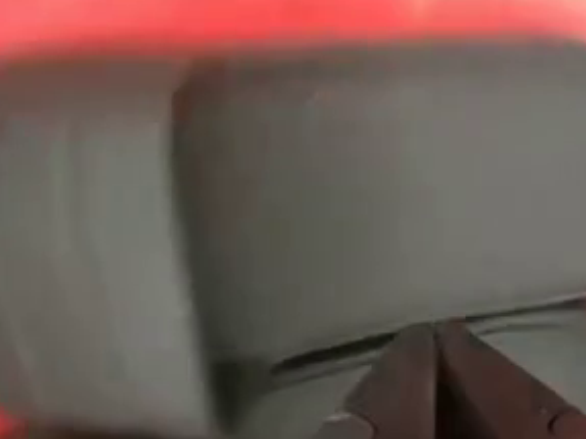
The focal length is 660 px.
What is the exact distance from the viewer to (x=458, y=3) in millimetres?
172

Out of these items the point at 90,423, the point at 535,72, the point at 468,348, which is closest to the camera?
the point at 468,348

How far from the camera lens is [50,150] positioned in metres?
0.15

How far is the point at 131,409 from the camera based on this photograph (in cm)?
16.5

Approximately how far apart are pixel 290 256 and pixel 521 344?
6.7 cm

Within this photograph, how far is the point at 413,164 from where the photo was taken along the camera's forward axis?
0.16m

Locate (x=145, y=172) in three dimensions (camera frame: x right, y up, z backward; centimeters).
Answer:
(-3.0, 1.0, -14.4)

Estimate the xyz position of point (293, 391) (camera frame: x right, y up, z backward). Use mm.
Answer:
(0, -45, -173)

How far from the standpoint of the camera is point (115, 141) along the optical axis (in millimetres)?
145

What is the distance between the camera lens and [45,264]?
0.15m

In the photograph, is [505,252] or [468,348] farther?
[505,252]

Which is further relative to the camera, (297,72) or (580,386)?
(580,386)

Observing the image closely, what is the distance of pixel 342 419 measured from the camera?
0.07 meters

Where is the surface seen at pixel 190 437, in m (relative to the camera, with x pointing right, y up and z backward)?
(-0.025, -0.054, -0.166)

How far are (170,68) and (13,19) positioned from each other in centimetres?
5.4

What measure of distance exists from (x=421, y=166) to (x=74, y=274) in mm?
83

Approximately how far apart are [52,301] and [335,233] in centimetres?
6.7

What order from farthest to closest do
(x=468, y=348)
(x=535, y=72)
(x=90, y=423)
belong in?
(x=90, y=423), (x=535, y=72), (x=468, y=348)

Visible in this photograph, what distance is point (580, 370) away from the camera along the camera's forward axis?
6.90 inches

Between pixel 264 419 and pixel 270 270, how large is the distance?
4.0 cm

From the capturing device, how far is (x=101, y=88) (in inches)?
5.95
